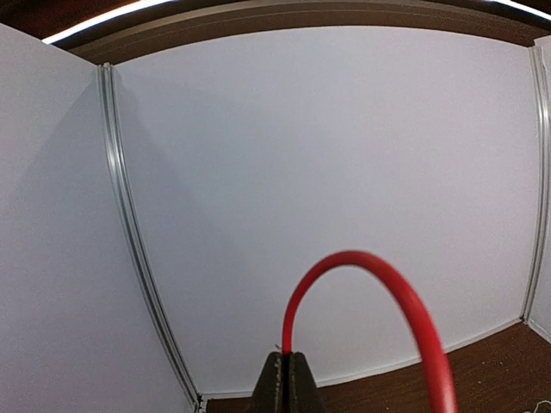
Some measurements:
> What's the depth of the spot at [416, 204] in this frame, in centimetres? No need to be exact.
67
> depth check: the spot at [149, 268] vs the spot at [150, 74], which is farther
spot at [149, 268]
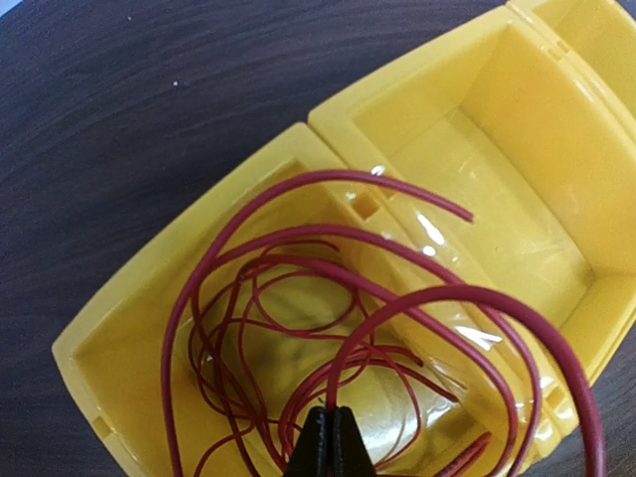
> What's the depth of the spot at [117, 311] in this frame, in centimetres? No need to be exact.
9
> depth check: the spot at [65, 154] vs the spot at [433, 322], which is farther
spot at [65, 154]
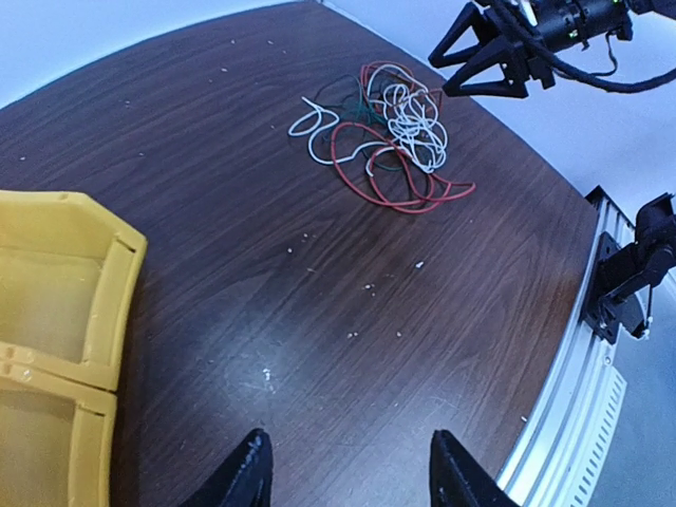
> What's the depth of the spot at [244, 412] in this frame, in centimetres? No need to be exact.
24
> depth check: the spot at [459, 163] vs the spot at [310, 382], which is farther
spot at [459, 163]
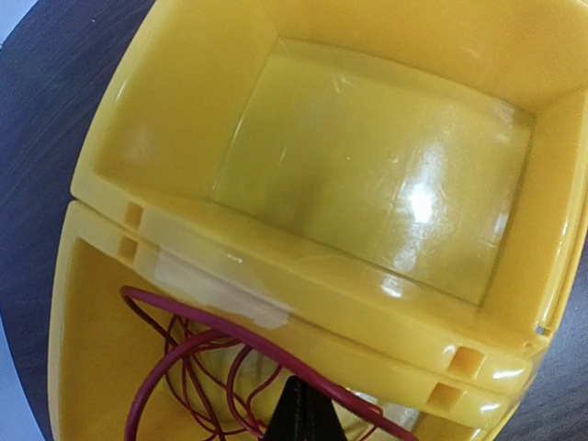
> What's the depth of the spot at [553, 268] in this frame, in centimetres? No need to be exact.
8
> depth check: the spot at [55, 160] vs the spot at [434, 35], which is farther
spot at [55, 160]
